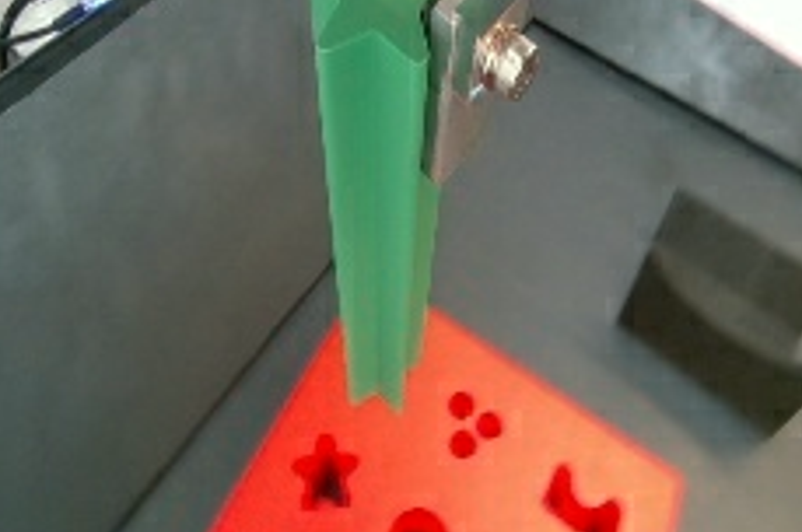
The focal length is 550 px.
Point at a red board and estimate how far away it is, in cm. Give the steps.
Position in the image: (527, 526)
Edges: (239, 486), (681, 486)
Size in pixels = 681 - 239 = 442 px
Actual size ≈ 27.1 cm
Distance from the camera = focal length * actual size / size in pixels = 550 * 27.1 / 442 = 33.7 cm
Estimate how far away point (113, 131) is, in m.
0.379
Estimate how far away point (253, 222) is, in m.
0.435
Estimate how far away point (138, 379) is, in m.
0.382
